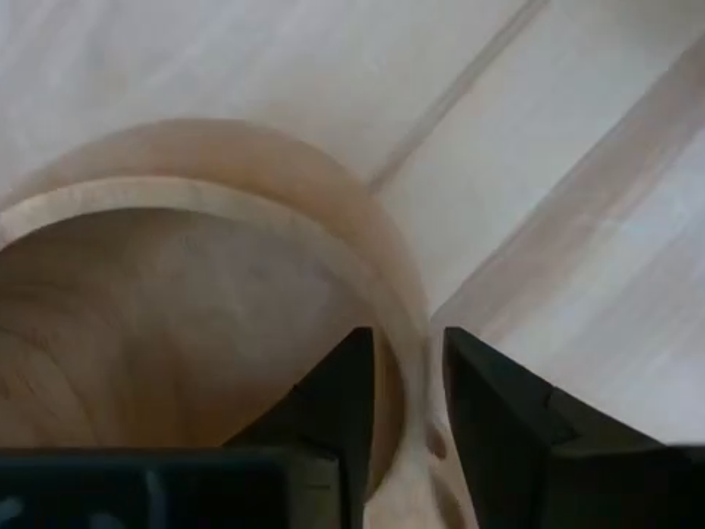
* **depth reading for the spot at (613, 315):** 165 mm.
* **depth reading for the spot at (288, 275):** 141 mm.
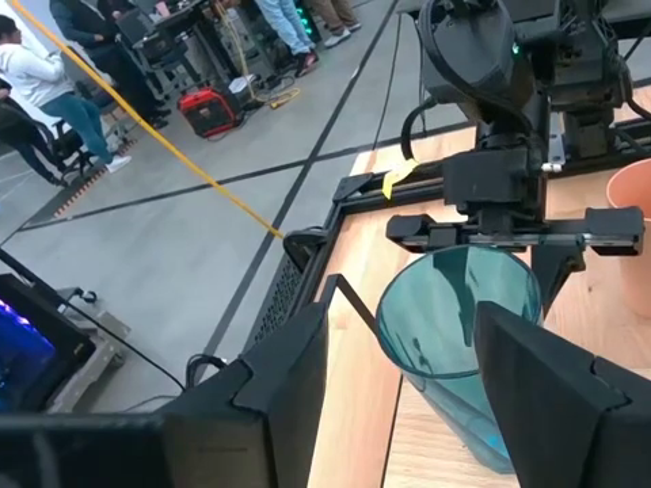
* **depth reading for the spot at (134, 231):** 3354 mm.
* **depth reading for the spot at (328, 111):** 3490 mm.
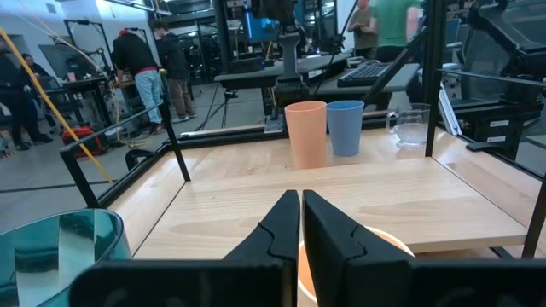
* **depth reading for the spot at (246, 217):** 340 mm.
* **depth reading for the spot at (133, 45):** 3866 mm.
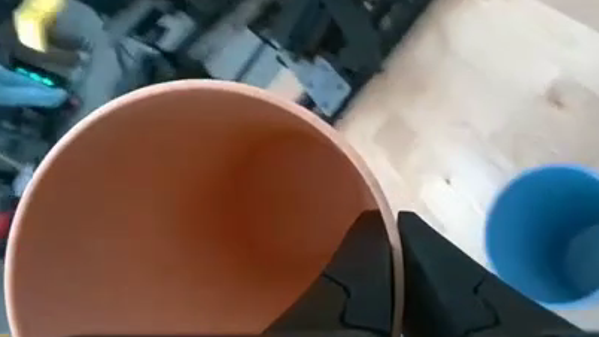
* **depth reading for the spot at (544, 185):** 285 mm.
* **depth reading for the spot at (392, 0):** 608 mm.
